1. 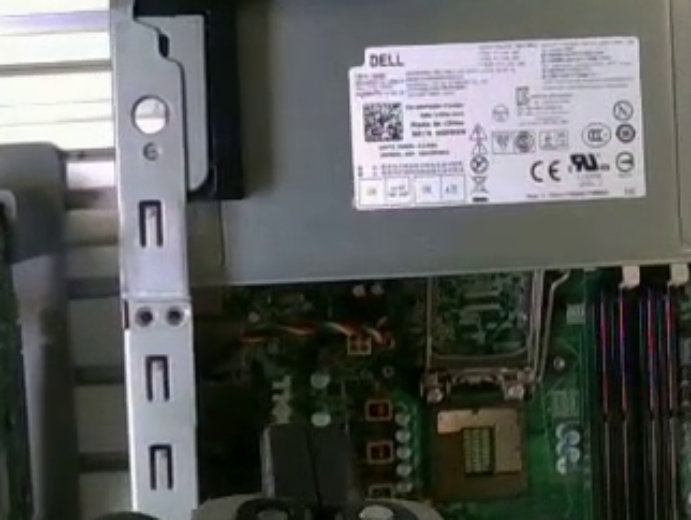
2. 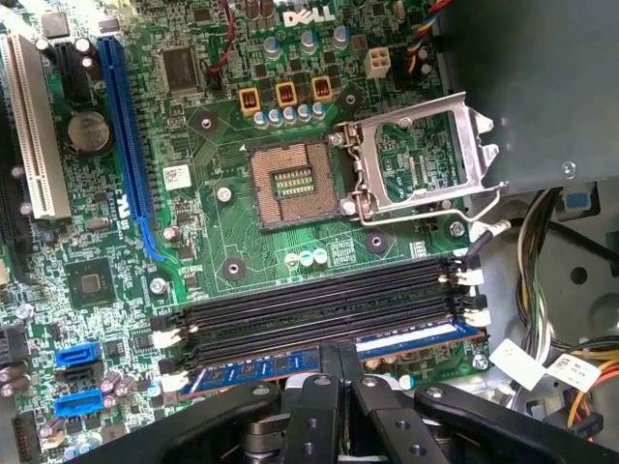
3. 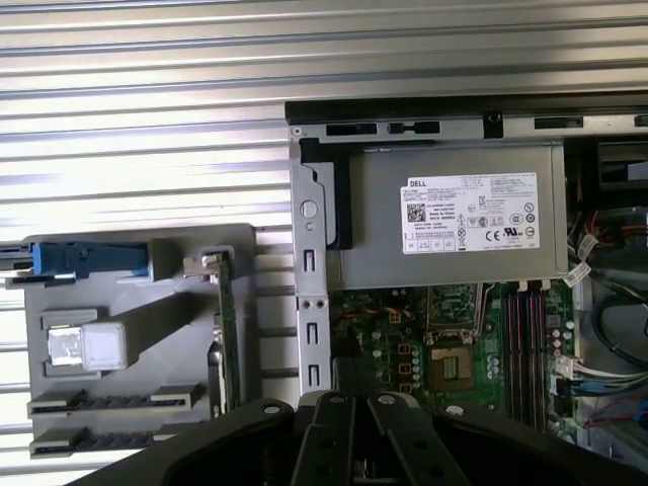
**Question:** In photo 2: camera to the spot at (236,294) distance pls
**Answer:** Roughly 7.6 in.

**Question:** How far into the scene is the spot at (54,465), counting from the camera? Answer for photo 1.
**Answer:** Roughly 14.7 in.

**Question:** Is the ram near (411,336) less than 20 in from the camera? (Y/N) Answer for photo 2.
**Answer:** Y.

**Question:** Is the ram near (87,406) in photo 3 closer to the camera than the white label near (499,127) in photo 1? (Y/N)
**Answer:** N.

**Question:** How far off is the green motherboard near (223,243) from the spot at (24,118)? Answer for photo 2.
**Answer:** Roughly 4.2 in.

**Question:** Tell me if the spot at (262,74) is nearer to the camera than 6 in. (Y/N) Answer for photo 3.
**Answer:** N.

